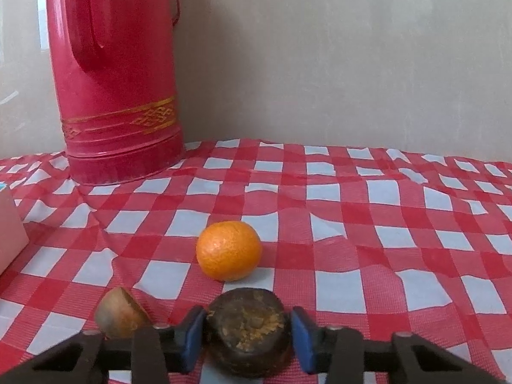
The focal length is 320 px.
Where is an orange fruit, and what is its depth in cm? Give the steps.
Location: (229, 247)
Edges: (196, 250), (261, 250)
Size in the image = 261 - 196 = 65 px
Actual size ~ 3.8 cm
Depth = focal length * actual size / size in the image = 320 * 3.8 / 65 = 18.7 cm
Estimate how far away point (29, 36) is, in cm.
35.3
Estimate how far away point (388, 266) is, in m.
0.200
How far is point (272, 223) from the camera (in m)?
0.245
